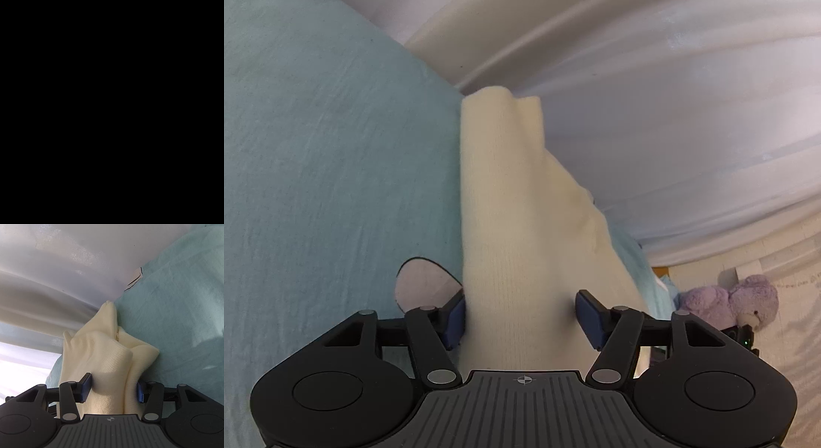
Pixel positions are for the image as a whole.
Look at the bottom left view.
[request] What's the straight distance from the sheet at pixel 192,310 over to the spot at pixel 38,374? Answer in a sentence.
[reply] The segment joining the sheet at pixel 192,310 and the spot at pixel 38,374 has a length of 96.8 centimeters.
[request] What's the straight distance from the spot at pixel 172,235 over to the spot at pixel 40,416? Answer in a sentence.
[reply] The segment joining the spot at pixel 172,235 and the spot at pixel 40,416 has a length of 37.1 centimeters.
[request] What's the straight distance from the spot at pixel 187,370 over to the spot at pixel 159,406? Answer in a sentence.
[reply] The segment joining the spot at pixel 187,370 and the spot at pixel 159,406 has a length of 7.1 centimeters.
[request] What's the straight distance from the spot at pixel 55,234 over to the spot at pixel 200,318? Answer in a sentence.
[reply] The segment joining the spot at pixel 55,234 and the spot at pixel 200,318 has a length of 30.6 centimeters.
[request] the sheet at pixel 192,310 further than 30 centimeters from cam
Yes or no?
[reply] no
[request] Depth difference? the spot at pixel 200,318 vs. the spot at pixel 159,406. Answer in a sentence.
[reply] The spot at pixel 200,318 is more remote from the camera than the spot at pixel 159,406 by 5.2 centimeters.
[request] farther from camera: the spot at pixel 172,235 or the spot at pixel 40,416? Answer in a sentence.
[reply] Measured from the camera, the farther of the spot at pixel 172,235 and the spot at pixel 40,416 is the spot at pixel 172,235.
